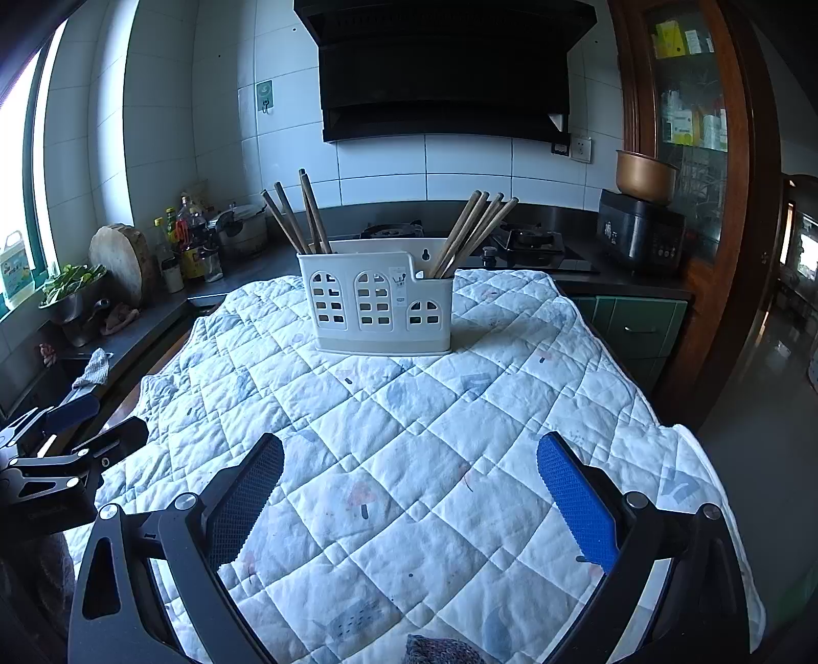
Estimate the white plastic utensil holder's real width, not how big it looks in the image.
about 18.6 cm
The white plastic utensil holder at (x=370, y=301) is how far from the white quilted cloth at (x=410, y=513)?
about 24.7 cm
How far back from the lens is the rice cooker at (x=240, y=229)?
about 92.6 cm
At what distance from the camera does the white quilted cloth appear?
about 23.2 cm
